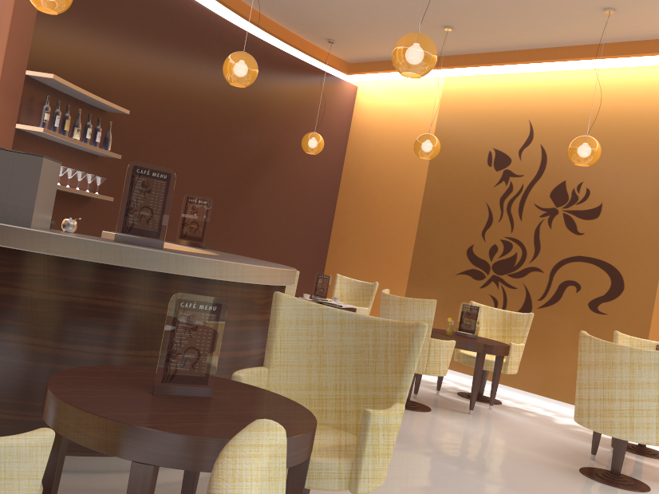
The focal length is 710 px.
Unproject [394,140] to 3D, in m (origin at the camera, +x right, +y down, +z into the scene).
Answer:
(0.91, -1.49, 10.00)

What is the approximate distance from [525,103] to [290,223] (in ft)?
11.4

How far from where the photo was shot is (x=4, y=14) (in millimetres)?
6485

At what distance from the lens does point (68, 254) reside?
3146 millimetres

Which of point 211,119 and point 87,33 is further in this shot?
point 211,119

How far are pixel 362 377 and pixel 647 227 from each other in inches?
217

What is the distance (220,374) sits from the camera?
376cm

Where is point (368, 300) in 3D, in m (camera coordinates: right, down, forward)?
(0.49, 0.69, 9.11)

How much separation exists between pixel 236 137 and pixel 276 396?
21.8ft

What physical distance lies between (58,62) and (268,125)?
3.57 meters

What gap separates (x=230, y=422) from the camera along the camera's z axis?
2.09m

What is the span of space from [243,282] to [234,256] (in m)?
1.12

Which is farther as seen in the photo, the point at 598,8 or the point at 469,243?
the point at 469,243

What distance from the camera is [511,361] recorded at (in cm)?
746

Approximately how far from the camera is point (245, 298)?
3.85 meters

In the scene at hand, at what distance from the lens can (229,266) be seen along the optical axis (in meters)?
3.62

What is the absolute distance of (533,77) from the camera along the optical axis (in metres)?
8.71

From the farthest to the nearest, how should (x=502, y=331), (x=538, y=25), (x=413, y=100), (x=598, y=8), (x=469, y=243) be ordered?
(x=413, y=100), (x=469, y=243), (x=502, y=331), (x=538, y=25), (x=598, y=8)

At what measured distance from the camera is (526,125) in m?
8.68

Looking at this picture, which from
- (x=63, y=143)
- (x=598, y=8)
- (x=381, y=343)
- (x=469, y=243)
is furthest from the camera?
(x=469, y=243)

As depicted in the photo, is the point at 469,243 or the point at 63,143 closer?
the point at 63,143

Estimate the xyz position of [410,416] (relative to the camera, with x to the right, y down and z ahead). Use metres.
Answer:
(0.69, 1.45, 6.06)

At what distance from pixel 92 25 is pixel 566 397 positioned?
6.26 metres
